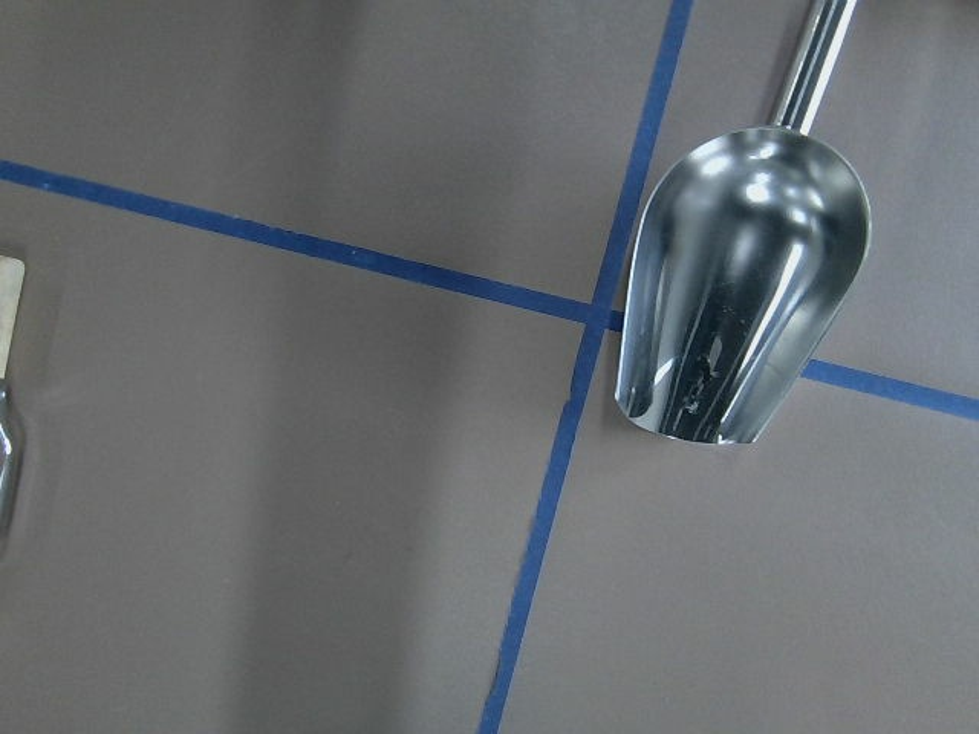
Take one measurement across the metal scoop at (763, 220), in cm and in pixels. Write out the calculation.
True span ≈ 9.2 cm
Edge pixels: (669, 172), (858, 270)
Span in the image = √((858 - 669)² + (270 - 172)²) = 213 px
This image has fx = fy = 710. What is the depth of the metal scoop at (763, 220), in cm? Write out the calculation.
Depth = focal length · true span / span in the image = 710 · 9.2 / 213 = 30.7 cm
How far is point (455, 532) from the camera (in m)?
0.362
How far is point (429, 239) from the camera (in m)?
0.352
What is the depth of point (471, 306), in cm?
35.4
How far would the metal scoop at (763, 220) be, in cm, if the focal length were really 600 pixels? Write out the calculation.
Depth = focal length · true span / span in the image = 600 · 9.2 / 213 = 25.9 cm
